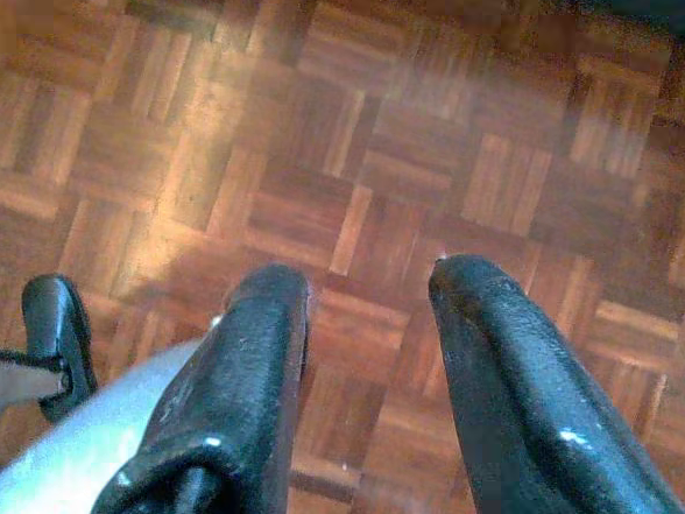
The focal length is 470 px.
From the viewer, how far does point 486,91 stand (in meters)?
0.669

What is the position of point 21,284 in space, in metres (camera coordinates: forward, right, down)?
(0.651, -0.448, 0.039)

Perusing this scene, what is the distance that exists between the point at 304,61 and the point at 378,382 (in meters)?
0.475

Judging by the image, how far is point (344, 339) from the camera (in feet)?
2.204

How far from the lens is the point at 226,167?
0.659m

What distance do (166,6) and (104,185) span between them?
0.882ft

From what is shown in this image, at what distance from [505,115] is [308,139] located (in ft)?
0.950

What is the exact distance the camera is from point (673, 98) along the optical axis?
26.76 inches

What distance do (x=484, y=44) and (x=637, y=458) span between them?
0.716 meters

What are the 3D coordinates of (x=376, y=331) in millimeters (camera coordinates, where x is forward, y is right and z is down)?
(672, 49, 108)

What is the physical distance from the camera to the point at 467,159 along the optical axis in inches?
26.38

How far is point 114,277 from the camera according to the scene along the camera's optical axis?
65.5 centimetres

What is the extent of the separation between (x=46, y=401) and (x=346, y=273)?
41.7 cm

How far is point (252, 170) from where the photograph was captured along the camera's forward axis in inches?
25.99

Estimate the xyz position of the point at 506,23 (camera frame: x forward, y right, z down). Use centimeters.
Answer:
(66.7, 23.9, -34.0)

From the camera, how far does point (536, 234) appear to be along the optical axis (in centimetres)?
67.8

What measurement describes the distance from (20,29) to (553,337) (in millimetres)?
820

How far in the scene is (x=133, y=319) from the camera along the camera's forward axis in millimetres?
655
